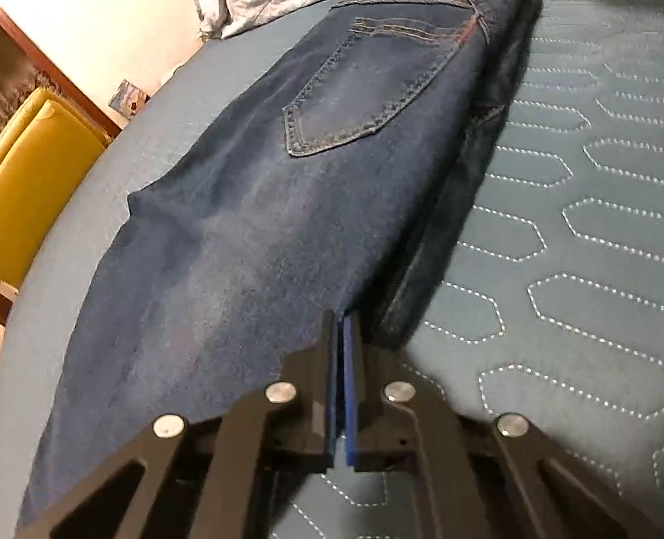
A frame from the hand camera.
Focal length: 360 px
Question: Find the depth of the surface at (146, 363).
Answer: 7.4 in from the camera.

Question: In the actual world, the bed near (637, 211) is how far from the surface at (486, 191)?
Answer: Best guess: 2.5 in.

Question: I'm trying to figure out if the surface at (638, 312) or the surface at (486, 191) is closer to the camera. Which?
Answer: Closer: the surface at (638, 312)

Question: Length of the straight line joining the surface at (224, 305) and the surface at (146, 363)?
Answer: Roughly 2.7 in in a straight line.

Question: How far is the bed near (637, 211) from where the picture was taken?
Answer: It's roughly 3.7 in from the lens.

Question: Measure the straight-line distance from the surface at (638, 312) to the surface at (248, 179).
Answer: Straight line: 8.7 in.

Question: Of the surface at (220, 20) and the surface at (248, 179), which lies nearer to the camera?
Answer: Closer: the surface at (248, 179)

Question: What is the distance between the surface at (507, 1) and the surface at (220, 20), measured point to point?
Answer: Roughly 42.7 in in a straight line.

